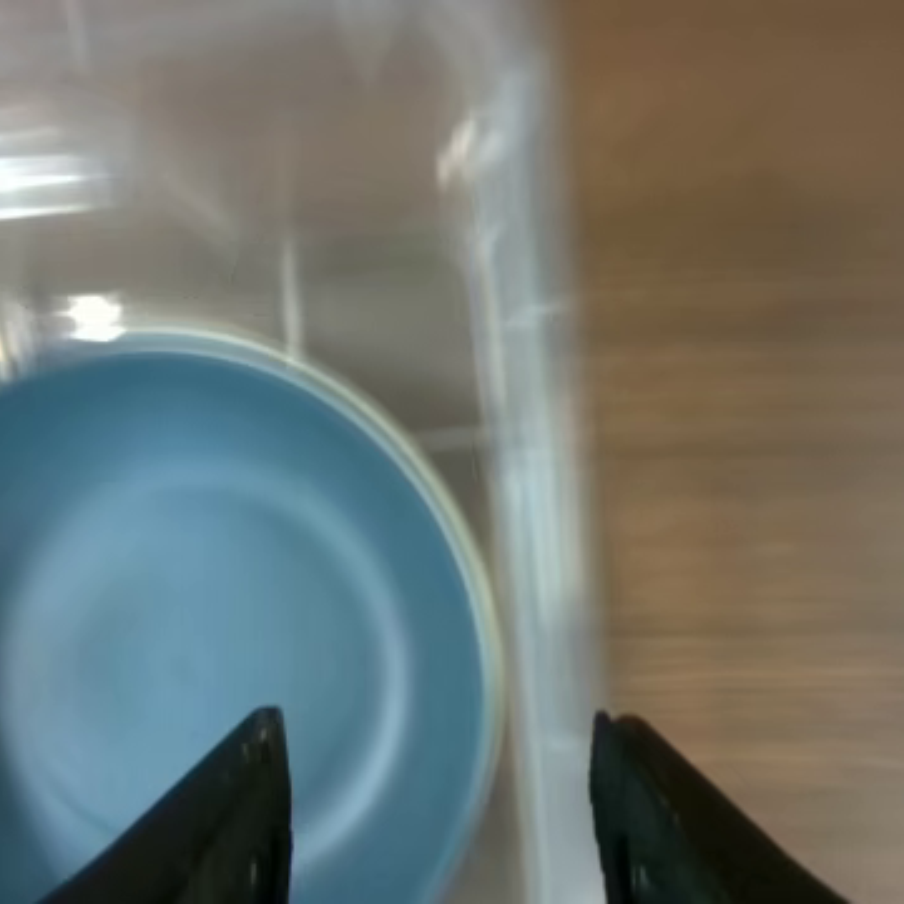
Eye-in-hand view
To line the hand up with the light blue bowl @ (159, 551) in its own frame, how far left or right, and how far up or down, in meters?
Move 0.100 m left and 0.069 m down.
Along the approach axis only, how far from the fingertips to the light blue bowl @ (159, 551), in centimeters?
About 15.5 cm along the axis.
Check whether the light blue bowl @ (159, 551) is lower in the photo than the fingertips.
No.
